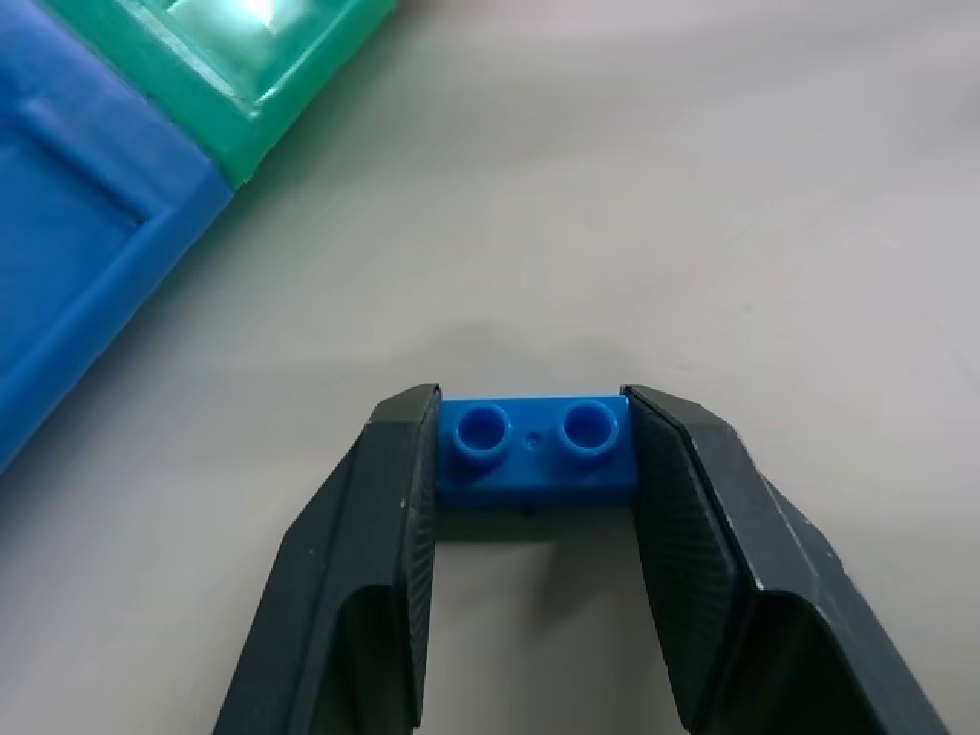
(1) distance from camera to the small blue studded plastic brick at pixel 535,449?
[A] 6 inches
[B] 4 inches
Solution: [B]
